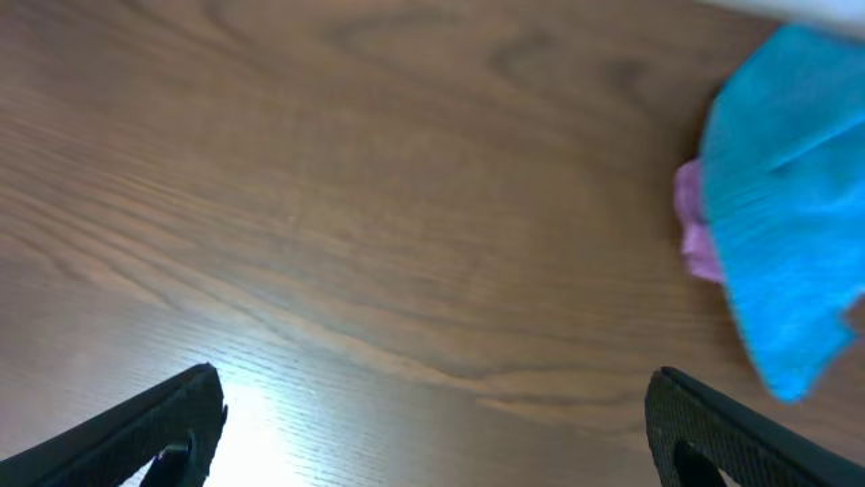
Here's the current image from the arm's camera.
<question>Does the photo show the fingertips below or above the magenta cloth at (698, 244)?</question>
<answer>Below</answer>
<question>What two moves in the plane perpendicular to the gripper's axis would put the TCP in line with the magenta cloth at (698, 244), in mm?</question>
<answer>Right 192 millimetres, down 60 millimetres</answer>
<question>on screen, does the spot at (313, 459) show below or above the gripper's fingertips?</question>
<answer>Below</answer>
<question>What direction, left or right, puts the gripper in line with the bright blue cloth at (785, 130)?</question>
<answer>Right</answer>
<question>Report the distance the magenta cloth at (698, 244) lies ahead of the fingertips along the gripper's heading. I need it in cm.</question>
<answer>21.3 centimetres</answer>
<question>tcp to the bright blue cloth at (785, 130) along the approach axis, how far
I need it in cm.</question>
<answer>22.4 centimetres</answer>
